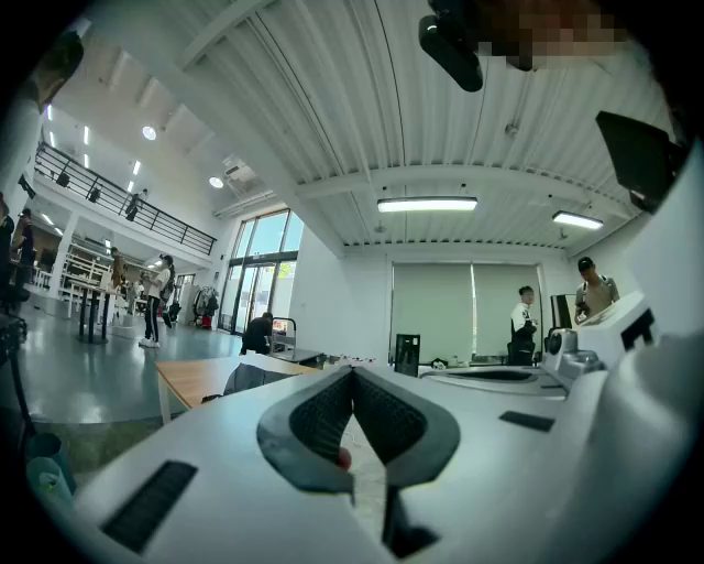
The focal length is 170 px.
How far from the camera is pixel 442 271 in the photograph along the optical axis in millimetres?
3338

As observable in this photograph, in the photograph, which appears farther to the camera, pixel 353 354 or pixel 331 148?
pixel 353 354

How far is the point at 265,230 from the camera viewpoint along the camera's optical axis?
5.385 meters

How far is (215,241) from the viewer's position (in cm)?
579.6

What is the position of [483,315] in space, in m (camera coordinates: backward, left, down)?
(-2.874, -2.751, 0.643)

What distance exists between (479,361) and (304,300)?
13.457 ft

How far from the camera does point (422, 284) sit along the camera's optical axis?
133.92 inches

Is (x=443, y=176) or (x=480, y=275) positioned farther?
(x=480, y=275)

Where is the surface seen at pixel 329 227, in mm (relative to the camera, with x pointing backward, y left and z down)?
(-3021, 398, -1077)

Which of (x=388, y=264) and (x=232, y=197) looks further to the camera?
(x=232, y=197)

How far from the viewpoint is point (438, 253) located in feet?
10.769

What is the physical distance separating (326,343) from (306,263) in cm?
202.1

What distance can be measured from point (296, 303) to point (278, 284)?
1106 millimetres

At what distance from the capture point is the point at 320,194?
1988 millimetres

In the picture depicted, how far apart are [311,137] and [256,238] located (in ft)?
16.636

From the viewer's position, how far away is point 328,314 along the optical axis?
366.8cm

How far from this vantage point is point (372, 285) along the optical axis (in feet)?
11.634
